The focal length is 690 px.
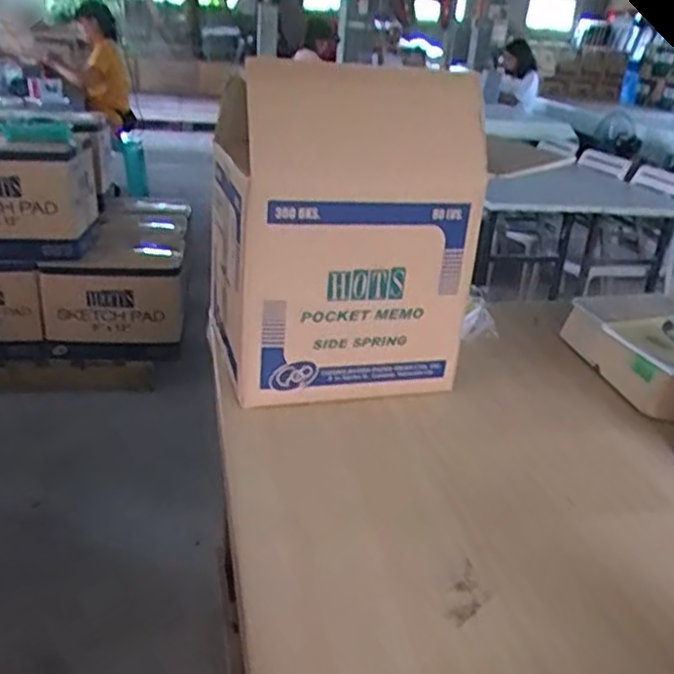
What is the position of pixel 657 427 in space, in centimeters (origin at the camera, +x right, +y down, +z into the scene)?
(44.6, 12.5, 95.9)

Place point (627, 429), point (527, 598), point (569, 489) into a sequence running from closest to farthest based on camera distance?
point (527, 598), point (569, 489), point (627, 429)

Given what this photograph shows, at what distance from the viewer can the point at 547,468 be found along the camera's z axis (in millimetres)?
849

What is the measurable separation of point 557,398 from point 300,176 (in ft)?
1.666

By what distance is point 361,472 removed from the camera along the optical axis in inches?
30.97

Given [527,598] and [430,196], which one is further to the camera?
[430,196]

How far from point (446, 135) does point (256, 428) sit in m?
0.442

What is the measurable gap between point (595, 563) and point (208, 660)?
114.5cm

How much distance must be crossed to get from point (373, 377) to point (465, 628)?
1.403 feet

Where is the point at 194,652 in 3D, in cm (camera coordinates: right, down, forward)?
(-33.5, 73.9, 161.8)

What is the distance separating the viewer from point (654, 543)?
74.9 centimetres

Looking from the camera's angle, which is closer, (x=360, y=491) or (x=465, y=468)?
(x=360, y=491)

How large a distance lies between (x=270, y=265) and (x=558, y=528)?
45.2cm

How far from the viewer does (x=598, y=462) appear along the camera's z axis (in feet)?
2.858

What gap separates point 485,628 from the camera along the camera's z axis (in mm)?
599

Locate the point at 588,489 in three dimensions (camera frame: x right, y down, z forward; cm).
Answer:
(29.8, 18.0, 81.7)

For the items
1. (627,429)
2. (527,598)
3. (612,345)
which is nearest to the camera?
(527,598)

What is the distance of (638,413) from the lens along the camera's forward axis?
0.984m

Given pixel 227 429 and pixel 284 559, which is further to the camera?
pixel 227 429

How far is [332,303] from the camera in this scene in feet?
2.943

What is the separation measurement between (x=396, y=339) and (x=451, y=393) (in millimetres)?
125

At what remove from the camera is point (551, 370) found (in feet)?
3.657

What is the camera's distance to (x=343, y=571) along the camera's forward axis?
64.9 centimetres
